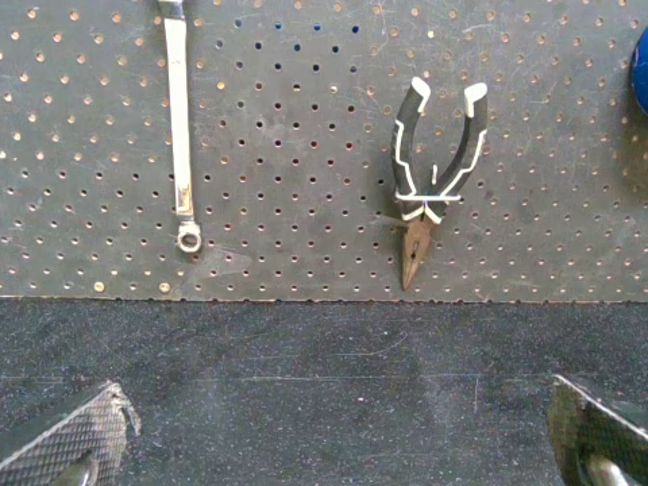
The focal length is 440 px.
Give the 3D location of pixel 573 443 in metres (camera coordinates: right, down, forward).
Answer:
(0.047, 0.038, 0.081)

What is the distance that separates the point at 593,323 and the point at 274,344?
0.863ft

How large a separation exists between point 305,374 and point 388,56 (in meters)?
0.224

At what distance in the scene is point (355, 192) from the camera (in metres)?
0.333

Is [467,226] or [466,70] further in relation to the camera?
[467,226]

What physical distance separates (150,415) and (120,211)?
0.152m

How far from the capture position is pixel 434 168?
0.328 m

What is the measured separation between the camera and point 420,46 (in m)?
0.296

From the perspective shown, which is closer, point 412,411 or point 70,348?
point 412,411

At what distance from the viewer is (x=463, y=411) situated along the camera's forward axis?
0.278m

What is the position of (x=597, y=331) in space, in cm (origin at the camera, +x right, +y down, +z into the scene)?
(22.2, 7.2, 35.2)

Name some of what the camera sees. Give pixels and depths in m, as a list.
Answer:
- wrench (180, 122): 0.295 m

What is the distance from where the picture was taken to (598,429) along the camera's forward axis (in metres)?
0.073

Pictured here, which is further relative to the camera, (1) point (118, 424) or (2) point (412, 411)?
(2) point (412, 411)

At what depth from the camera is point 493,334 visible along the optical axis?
34.4cm

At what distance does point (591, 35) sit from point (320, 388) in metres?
0.304

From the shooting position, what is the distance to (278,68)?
297 millimetres

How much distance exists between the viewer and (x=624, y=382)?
1.001 ft
